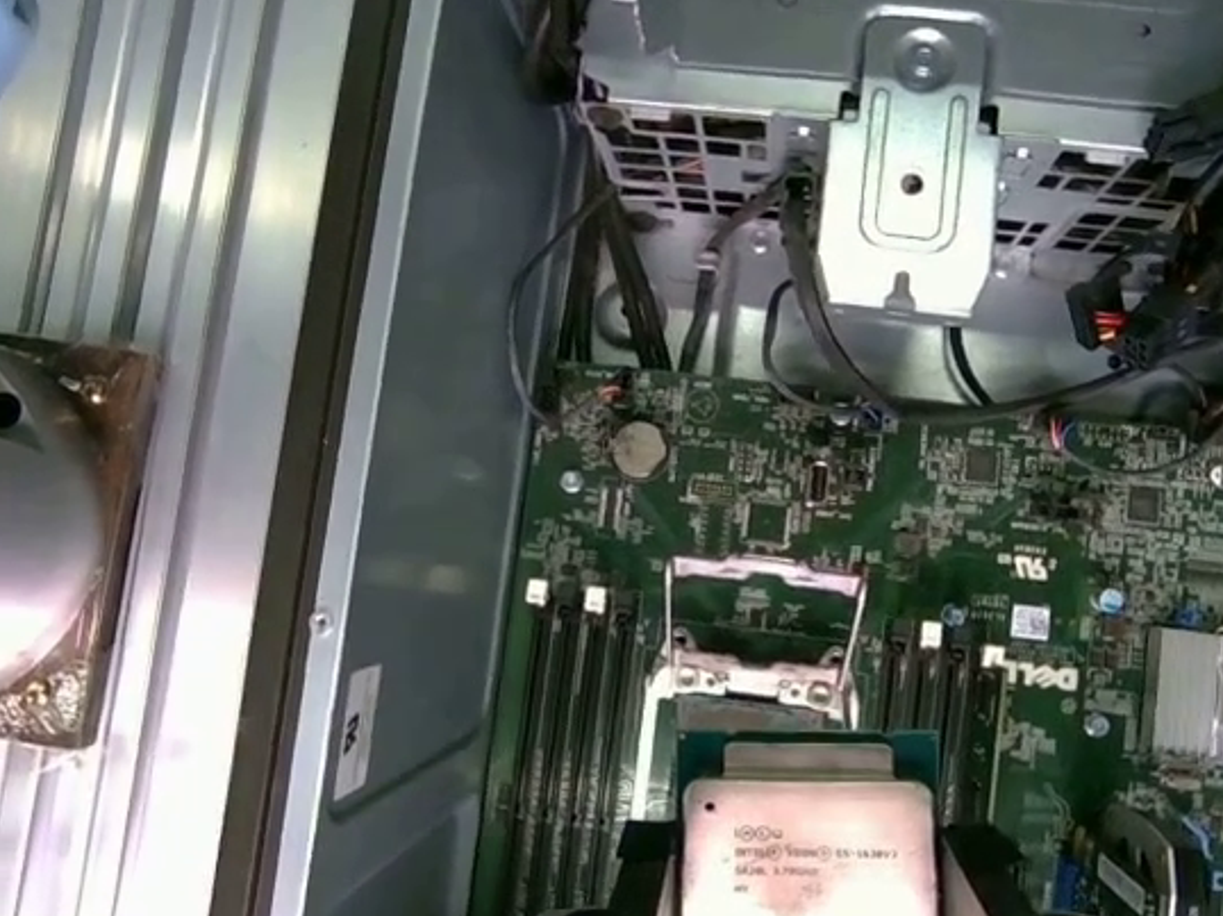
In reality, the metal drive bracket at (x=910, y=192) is 0.047 m wide.
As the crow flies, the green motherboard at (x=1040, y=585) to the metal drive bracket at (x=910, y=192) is 0.149 m.
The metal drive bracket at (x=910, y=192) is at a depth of 0.252 m.
